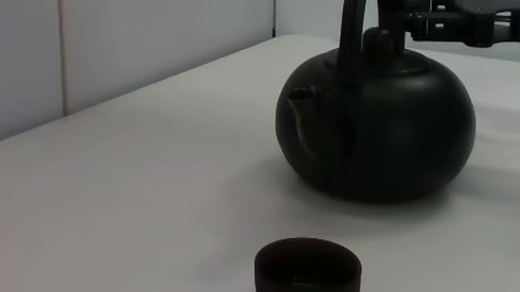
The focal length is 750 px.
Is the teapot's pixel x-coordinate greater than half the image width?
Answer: Yes
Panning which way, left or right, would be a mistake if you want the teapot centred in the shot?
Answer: Left
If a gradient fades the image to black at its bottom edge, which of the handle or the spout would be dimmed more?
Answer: The spout
